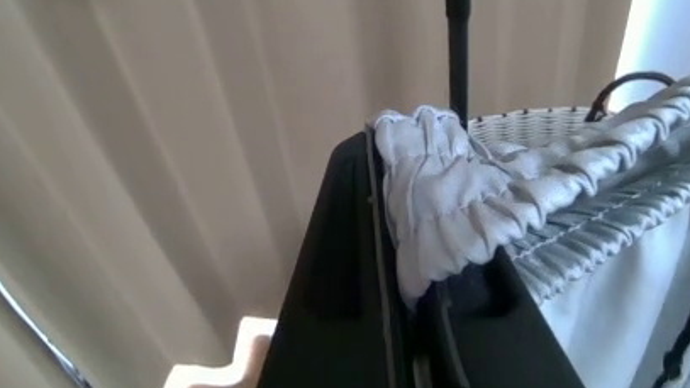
Operator: camera to the point at (200,78) distance pls
Use millimetres. Answer in JSON.
Robot: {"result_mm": 720}
Operator: Guess how far the point at (504,17) is from the lens. Use millimetres. Answer in JSON.
Robot: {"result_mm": 998}
Operator: In this picture, how far from the camera is the point at (55,351) in millimetres? Answer in JSON.
Robot: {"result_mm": 846}
Operator: Who is nearer to the camera, the point at (365,73) or the point at (577,82)? Answer in JSON.
Robot: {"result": "point at (365,73)"}
